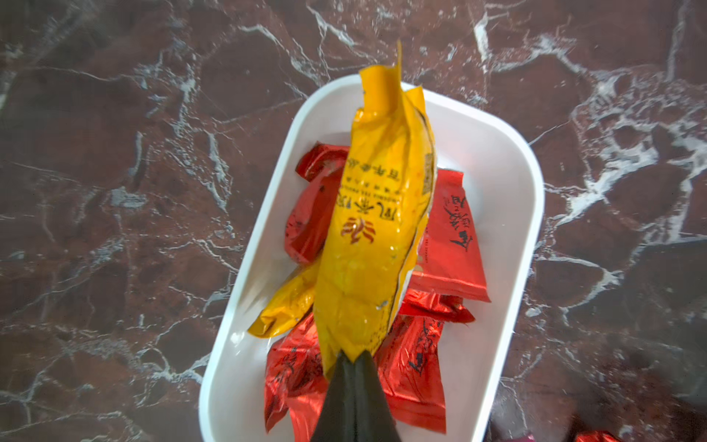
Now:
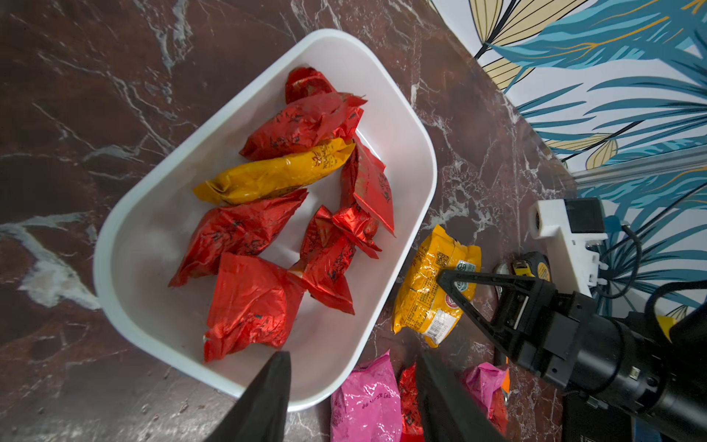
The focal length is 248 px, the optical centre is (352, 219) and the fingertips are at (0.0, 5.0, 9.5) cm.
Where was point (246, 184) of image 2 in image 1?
[284, 312]
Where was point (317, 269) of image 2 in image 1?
[391, 371]
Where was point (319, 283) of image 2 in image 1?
[397, 389]
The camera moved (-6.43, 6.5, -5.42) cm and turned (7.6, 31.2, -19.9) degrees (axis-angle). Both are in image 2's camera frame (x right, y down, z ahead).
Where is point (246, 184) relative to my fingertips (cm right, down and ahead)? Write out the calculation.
Match in image 1: (284, 312)
Lens distortion: small
With the camera's turn undone = (284, 312) rotated by (-7.6, -31.2, 19.9) degrees = (18, 330)
Disparity in x = 18 - 246 = -228 px
Pixels from centre = 18 - 352 = -334 px
Depth = (focal length · move right - pixels from centre · move ahead) / disparity = (248 · (-6.43) - (-334) · (-5.42)) / (-228) = (-1594.64 - 1810.28) / (-228) = -3404.92 / (-228) = 14.9 cm
Right of the camera = (x - centre x) · depth / focal length = (246 - 352) · 14.9 / 248 = -6.4 cm
Down from the camera = (y - centre y) · depth / focal length = (184 - 219) · 14.9 / 248 = -2.1 cm
Offset = (right, down, depth) - fingertips = (-6.4, -2.1, 14.9) - (0.0, 5.0, 9.5) = (-6.4, -7.1, 5.4) cm
Between the fingers? no
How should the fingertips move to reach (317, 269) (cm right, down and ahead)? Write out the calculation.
Match in image 1: (391, 371)
Lens distortion: small
With the camera's turn undone = (391, 371) rotated by (-7.6, -31.2, 19.9) degrees = (171, 425)
Disparity in y = 425 - 269 = 156 px
Pixels from centre = 425 - 219 = 206 px
Depth = (focal length · move down - pixels from centre · move ahead) / disparity = (248 · 6.5 - 206 · (-5.42)) / 156 = (1612 - (-1116.52)) / 156 = 2728.52 / 156 = 17.5 cm
Right of the camera ≈ -2.5 cm
Down from the camera ≈ 3.3 cm
Offset = (right, down, depth) - fingertips = (-2.5, 3.3, 17.5) - (0.0, 5.0, 9.5) = (-2.5, -1.7, 8.0) cm
Between the fingers? no
